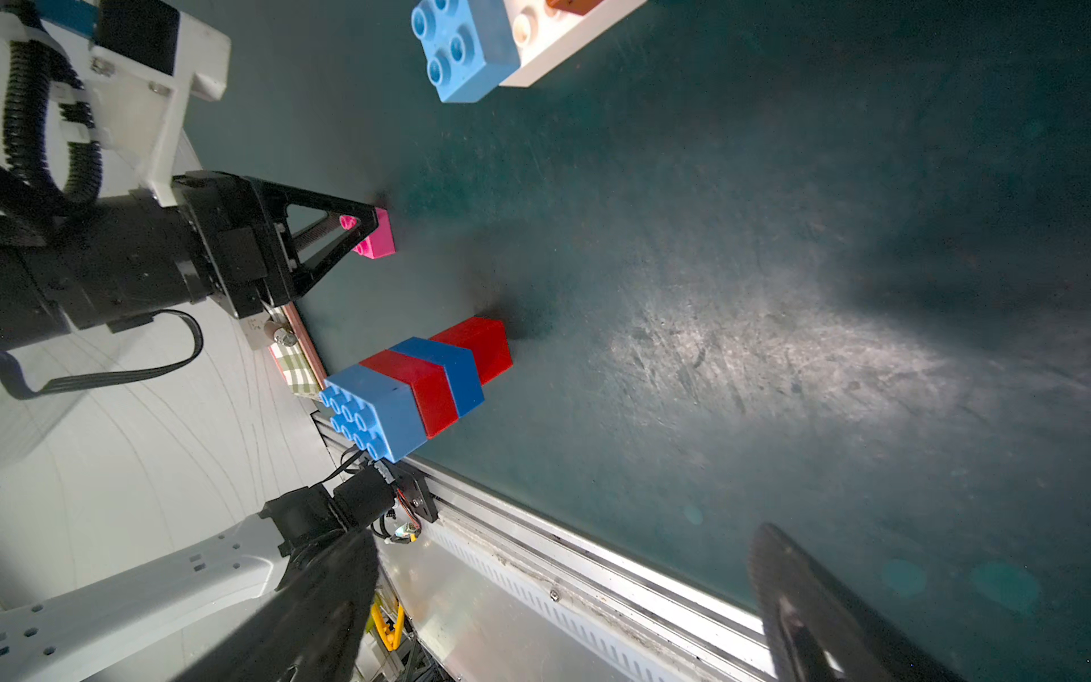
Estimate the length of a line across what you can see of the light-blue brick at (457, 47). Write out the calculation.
Physical size ≈ 3.7 cm
Edges: (425, 57), (511, 33)
Apparent size = √((511 − 425)² + (57 − 33)²) = 89 px
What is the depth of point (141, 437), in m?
0.58
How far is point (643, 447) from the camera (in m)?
0.21
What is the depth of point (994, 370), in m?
0.11
